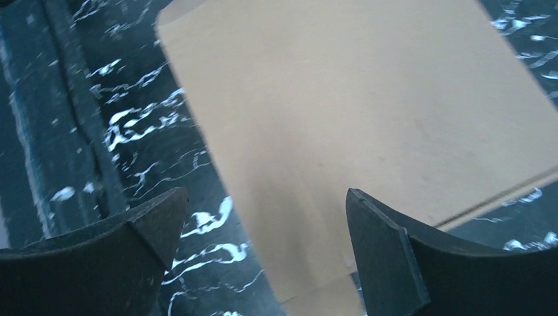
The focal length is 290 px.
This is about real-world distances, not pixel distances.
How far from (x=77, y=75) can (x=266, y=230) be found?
1.036 feet

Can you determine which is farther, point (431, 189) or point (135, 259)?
point (431, 189)

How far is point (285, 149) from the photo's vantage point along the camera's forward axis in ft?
0.748

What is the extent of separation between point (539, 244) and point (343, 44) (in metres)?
0.240

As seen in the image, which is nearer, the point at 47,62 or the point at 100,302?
the point at 100,302

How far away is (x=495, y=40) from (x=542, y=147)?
0.278 ft

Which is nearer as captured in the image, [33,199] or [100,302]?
[100,302]

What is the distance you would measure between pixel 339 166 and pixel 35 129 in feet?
1.226

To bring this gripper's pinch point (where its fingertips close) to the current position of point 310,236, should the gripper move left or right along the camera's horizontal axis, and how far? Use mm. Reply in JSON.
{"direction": "right", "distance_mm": 31}

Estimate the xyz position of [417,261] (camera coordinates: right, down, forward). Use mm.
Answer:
(36, 26, 73)

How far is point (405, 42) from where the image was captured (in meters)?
0.223

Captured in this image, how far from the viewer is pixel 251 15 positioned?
24.7cm

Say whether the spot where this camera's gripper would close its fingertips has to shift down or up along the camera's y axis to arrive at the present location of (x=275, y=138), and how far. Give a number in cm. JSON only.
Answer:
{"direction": "up", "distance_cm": 3.6}

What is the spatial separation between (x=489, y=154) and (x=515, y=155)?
0.017 meters

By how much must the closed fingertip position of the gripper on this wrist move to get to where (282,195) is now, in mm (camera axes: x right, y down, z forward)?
(10, 10, 74)

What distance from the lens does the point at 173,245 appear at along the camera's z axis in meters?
0.128

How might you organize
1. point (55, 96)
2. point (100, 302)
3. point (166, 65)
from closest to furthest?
point (100, 302), point (166, 65), point (55, 96)

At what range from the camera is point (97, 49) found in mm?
346

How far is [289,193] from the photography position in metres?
0.223

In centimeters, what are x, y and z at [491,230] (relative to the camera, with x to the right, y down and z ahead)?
(18.9, 6.2, 25.1)

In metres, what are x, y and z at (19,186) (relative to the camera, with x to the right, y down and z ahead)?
(-0.313, 0.031, 0.339)

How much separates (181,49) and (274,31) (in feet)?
0.278

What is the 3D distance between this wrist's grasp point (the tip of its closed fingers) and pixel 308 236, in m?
0.084

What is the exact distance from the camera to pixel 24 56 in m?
0.365

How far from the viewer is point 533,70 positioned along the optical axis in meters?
0.261

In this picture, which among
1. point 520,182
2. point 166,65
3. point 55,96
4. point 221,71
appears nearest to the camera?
point 520,182

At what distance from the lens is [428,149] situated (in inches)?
8.27
